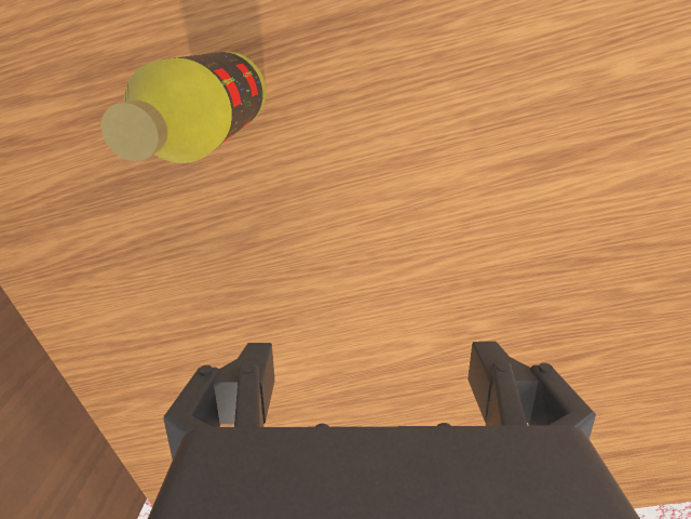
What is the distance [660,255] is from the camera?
48.2 cm

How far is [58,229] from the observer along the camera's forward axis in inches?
19.45

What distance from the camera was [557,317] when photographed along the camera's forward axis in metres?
0.520

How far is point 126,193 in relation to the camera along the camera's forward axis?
18.60 inches

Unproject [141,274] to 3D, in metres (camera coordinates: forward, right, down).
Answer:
(0.515, -0.231, 0.017)

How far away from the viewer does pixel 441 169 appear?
0.449 m

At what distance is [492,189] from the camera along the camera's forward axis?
45.6 cm

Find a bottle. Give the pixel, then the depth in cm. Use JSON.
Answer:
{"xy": [184, 107], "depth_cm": 26.7}

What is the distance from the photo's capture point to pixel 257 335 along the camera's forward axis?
1.796 feet

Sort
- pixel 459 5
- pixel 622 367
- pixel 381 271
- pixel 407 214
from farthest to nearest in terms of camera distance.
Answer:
1. pixel 622 367
2. pixel 381 271
3. pixel 407 214
4. pixel 459 5

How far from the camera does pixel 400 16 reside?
392mm

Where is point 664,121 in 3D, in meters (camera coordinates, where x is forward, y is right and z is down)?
(0.422, 0.296, -0.128)

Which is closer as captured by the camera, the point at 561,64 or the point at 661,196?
the point at 561,64

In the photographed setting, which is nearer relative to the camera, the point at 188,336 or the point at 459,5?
the point at 459,5

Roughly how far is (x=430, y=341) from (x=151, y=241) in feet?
1.106

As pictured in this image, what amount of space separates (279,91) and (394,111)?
0.109m

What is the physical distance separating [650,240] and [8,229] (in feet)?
2.257

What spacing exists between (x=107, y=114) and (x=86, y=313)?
384 mm
